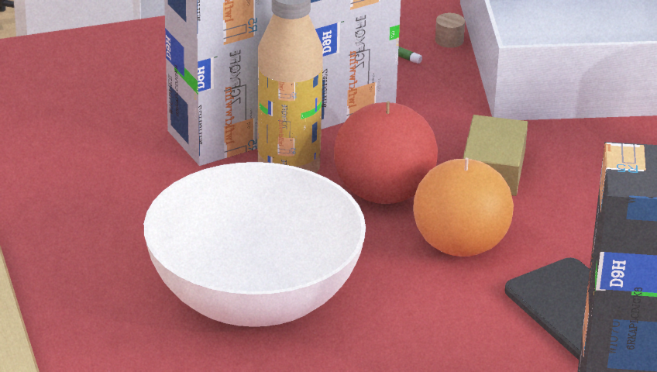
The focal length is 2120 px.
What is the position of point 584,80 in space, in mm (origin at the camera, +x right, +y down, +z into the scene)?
(212, -87, 1755)

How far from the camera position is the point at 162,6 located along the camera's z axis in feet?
9.961

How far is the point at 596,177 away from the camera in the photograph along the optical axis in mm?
1707

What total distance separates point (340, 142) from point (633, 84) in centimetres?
27.6

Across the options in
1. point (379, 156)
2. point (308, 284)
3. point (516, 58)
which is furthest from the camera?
point (516, 58)

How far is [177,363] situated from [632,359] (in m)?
0.329

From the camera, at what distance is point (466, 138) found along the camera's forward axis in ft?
5.736

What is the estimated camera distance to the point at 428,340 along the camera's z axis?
5.033 feet

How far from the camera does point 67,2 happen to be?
262.8 centimetres

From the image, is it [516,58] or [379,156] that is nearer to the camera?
[379,156]

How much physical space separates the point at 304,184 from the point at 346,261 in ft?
0.370

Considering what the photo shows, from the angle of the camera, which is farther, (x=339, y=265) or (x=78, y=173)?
(x=78, y=173)

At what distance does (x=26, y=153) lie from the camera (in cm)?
171.7

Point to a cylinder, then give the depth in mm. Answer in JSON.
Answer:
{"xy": [449, 30], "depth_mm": 1854}

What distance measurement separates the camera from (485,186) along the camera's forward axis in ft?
5.184

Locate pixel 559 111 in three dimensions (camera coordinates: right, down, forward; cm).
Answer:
(19.3, -6.2, 177.1)

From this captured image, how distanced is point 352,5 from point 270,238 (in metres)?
0.215

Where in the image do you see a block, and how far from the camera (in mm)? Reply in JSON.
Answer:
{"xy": [498, 146], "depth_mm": 1687}

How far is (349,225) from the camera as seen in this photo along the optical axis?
1.569m
